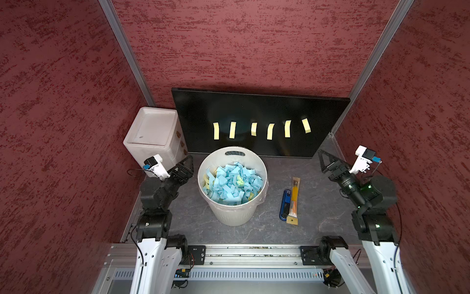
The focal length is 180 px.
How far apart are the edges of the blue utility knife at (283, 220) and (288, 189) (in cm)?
15.0
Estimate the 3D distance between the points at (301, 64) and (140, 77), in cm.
84.6
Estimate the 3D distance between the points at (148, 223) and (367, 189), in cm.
60.2
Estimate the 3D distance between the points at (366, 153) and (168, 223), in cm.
62.8
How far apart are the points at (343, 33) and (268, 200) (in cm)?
86.1
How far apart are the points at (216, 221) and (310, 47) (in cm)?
94.3
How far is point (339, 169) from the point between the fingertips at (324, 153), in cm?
10.0
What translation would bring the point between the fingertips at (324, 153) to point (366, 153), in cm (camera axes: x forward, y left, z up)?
-9.7, -8.0, 0.3
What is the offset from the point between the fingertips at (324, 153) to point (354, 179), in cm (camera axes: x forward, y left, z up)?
-9.3, -4.7, -7.5
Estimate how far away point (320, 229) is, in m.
0.82
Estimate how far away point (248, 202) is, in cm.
60.1
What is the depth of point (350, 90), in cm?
103.6
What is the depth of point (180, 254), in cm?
63.8
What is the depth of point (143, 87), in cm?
99.1
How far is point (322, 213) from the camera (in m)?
0.88
